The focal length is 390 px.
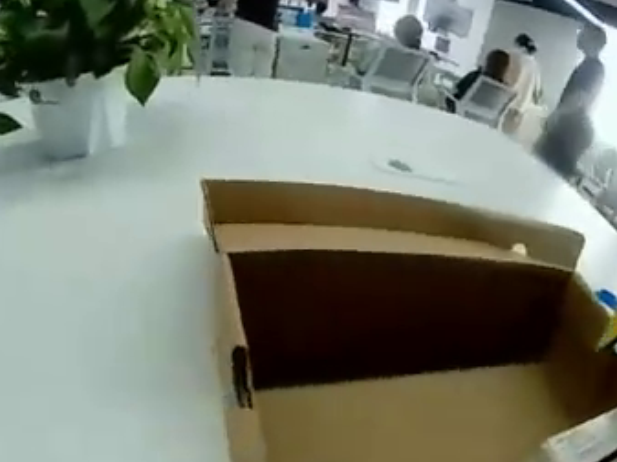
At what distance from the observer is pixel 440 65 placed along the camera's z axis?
3.338 meters

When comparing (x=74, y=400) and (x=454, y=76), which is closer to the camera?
(x=74, y=400)

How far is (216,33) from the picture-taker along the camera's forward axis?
8.564 feet

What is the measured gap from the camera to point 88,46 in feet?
1.220

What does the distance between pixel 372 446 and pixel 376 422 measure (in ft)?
0.060

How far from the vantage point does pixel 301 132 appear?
659 millimetres

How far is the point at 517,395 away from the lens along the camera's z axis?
10.39 inches

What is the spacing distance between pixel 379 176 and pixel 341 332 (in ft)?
1.181

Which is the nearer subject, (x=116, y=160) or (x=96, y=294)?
(x=96, y=294)

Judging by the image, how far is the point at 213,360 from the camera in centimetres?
24.1

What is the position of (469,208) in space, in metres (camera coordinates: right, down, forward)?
(0.184, -0.036, 0.421)

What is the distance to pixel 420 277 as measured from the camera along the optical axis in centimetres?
23.8

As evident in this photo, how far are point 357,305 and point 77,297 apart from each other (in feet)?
0.710

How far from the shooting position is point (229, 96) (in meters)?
0.817

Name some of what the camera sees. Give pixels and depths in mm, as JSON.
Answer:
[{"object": "long white carton", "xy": [566, 451], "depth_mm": 156}, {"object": "brown cardboard shoe box", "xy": [372, 437], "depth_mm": 211}, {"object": "potted plant", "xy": [79, 43], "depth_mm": 359}]

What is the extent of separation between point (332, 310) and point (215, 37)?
2957mm

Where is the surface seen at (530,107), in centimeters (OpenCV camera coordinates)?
(224.2, -144.0, 339.3)
